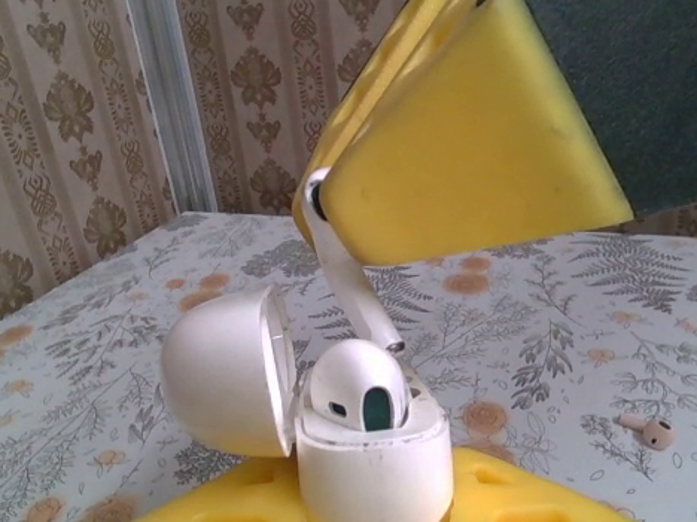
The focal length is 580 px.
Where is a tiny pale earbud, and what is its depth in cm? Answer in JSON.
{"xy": [656, 432], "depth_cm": 31.4}
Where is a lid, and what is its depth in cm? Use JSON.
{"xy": [230, 375], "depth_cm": 6.8}
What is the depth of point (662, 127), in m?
0.08
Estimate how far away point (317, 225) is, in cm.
9.4
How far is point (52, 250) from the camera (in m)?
0.60
